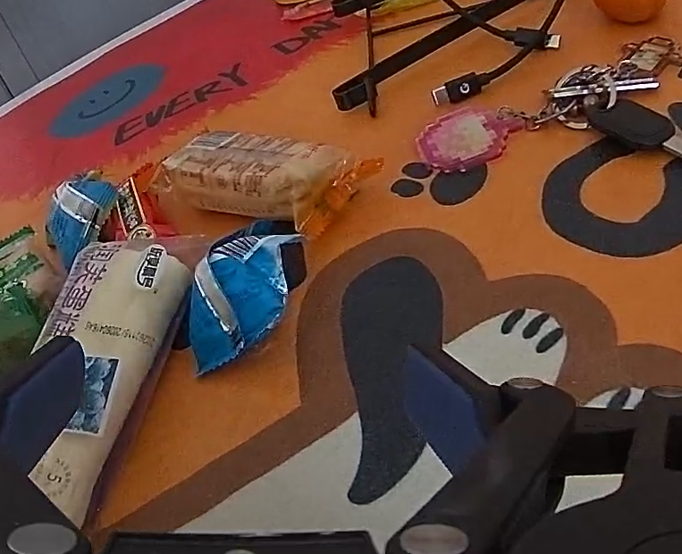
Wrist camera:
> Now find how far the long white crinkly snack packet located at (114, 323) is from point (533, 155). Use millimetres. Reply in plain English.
From point (533, 155) to the long white crinkly snack packet located at (114, 323) it is 174 mm.
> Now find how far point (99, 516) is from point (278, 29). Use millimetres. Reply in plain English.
From point (278, 29) to point (99, 516) it is 347 mm.
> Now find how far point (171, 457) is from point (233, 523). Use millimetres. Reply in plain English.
From point (233, 523) to point (171, 457) it is 37 mm.
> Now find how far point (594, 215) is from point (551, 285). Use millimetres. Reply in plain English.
From point (551, 285) to point (594, 215) it is 36 mm.
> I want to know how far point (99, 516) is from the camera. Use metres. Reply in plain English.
Point (99, 516) is at a depth of 0.20 m.
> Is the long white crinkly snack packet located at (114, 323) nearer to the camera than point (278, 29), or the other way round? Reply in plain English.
Out of point (278, 29) and the long white crinkly snack packet located at (114, 323), closest to the camera is the long white crinkly snack packet located at (114, 323).
